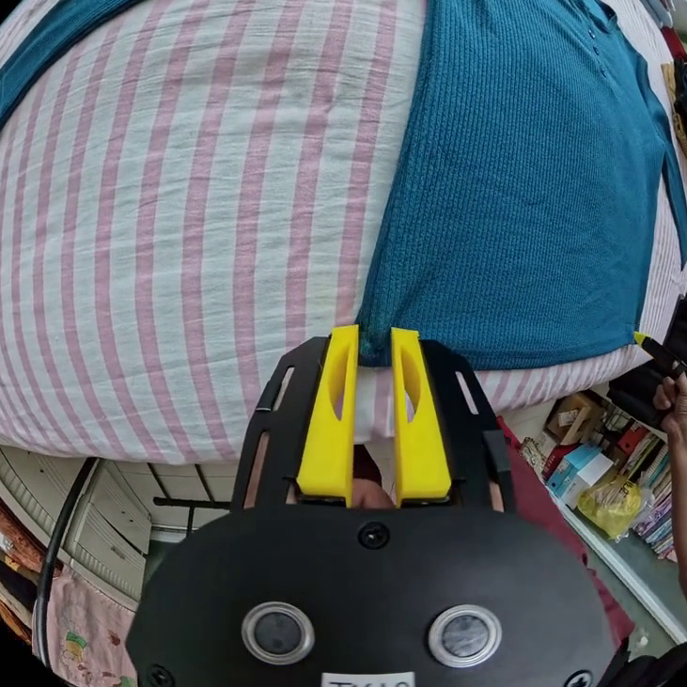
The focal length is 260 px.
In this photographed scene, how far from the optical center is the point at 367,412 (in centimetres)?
26.3

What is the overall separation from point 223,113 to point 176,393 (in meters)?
0.227

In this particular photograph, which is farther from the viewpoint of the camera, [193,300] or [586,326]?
[586,326]

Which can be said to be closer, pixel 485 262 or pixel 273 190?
pixel 273 190

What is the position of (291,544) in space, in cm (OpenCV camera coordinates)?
(-1.2, 4.3, 4.8)

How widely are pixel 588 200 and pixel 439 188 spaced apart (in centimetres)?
24.5

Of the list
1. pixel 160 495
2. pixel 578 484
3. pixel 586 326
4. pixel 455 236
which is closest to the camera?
pixel 455 236

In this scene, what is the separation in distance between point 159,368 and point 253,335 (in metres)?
0.089

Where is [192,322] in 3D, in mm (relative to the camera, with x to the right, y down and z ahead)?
(-119, -15, 189)

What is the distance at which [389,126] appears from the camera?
0.538 feet

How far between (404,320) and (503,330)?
125 mm

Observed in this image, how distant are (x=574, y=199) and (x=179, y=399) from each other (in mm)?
479

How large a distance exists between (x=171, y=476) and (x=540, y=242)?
1.556 metres

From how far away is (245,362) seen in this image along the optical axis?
0.693 feet

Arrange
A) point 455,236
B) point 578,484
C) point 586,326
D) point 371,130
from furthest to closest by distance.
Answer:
point 578,484 → point 586,326 → point 455,236 → point 371,130

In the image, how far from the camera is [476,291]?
0.231m

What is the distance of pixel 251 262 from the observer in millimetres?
187

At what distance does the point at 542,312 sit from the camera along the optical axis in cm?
25.8

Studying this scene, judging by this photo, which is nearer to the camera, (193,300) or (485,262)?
(193,300)

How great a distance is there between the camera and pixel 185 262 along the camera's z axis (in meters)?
0.173

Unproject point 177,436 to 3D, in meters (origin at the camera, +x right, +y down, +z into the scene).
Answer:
(-0.163, 0.091, 0.223)

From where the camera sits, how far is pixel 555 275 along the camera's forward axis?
246mm

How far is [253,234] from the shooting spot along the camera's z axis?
0.591 feet
